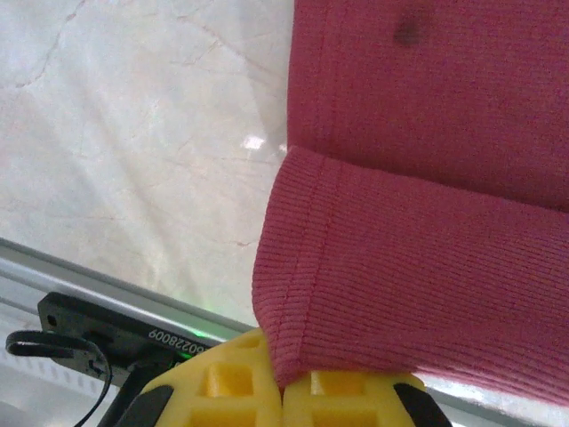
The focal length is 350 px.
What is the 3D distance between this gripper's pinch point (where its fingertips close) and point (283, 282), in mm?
24

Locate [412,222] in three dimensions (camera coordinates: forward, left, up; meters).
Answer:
(0.094, -0.036, -0.002)

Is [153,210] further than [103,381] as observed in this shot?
No

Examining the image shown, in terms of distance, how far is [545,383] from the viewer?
67 mm

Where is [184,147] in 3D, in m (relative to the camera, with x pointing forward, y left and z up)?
(0.145, 0.039, 0.028)

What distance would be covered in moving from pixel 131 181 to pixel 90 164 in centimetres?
2.1

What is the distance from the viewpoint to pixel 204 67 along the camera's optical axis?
0.413ft

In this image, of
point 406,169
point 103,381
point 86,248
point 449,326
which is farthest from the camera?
point 103,381

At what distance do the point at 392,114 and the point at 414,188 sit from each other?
0.093ft

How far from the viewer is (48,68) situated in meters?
0.14

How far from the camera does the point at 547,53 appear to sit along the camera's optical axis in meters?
0.10

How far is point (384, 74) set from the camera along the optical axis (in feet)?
0.37

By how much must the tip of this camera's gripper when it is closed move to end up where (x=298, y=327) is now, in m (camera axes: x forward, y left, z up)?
(-0.024, -0.003, 0.013)

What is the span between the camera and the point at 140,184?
16.1cm

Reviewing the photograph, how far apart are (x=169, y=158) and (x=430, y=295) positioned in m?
0.12

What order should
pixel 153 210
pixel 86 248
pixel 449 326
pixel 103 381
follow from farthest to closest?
pixel 103 381
pixel 86 248
pixel 153 210
pixel 449 326

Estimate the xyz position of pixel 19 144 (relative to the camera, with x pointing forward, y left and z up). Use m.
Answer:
(0.164, 0.124, 0.033)

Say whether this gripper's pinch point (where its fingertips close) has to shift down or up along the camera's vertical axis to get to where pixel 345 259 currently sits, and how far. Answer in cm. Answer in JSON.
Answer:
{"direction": "up", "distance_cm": 2.5}

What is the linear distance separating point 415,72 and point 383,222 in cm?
5.3

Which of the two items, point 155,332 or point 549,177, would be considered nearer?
point 549,177

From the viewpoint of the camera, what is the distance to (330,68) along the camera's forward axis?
0.379 feet

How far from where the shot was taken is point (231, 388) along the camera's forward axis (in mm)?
72

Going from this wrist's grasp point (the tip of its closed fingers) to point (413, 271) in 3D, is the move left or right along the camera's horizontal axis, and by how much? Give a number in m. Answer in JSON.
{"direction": "right", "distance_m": 0.030}

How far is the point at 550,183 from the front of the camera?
0.384 feet

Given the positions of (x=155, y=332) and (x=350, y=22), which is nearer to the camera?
(x=350, y=22)

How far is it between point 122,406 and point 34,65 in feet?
0.57

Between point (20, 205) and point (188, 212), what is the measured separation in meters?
0.10
